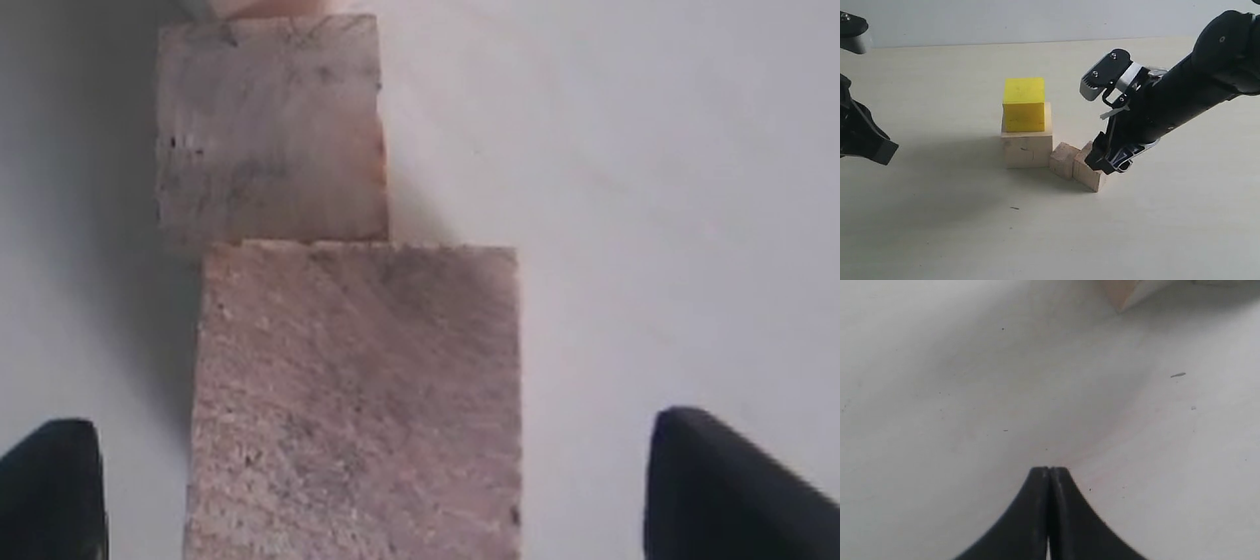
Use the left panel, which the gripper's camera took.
the smaller brown cube at (270, 129) in-plane TCP correction	Left 0.6 in; up 1.1 in.
sensor-to-smaller brown cube at (270, 129) distance	6.4 in.
forward distance from fingertips along the gripper's axis to the bigger light-brown cube at (357, 412)	1.0 in.
